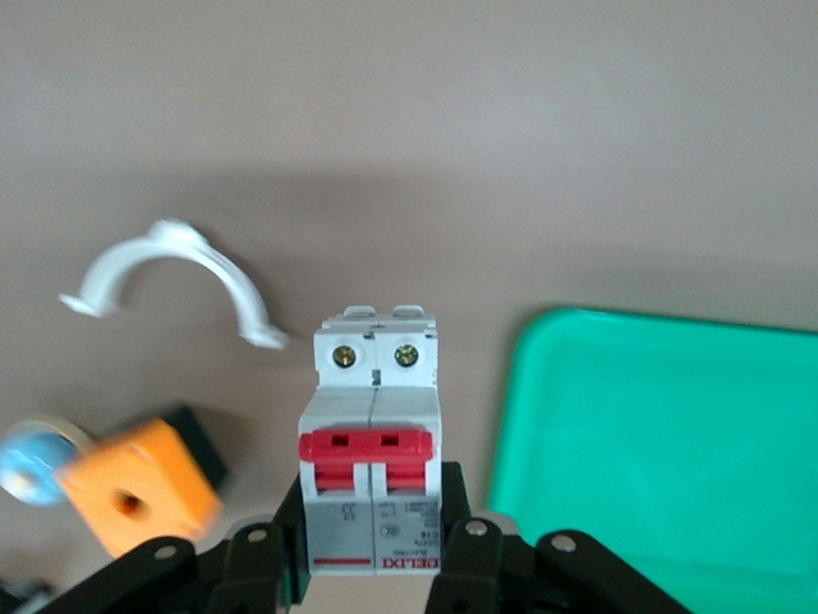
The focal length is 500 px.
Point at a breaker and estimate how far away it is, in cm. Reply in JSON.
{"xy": [371, 434], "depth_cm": 12.9}
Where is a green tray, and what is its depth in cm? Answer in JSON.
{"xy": [660, 435], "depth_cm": 38.1}
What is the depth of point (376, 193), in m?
0.334
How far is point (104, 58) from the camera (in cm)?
31.4
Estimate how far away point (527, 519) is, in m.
0.408
